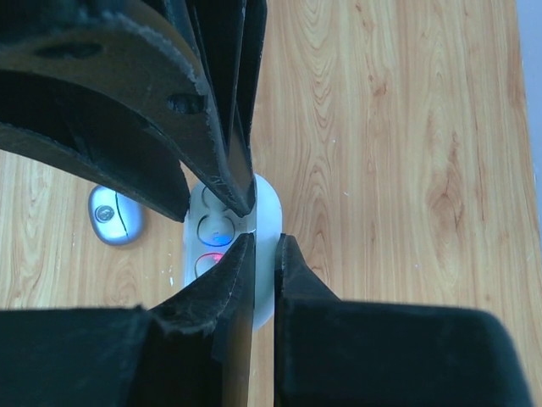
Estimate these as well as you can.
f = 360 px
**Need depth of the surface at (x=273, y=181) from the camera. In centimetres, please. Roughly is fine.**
41 centimetres

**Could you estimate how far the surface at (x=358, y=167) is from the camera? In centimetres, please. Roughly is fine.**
44 centimetres

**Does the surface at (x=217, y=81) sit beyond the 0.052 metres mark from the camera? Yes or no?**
yes

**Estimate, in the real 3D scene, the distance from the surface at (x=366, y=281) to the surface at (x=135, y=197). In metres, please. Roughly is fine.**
0.35 metres

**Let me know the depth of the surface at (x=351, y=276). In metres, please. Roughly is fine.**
0.42 metres

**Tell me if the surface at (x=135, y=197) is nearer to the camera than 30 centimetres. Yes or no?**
yes

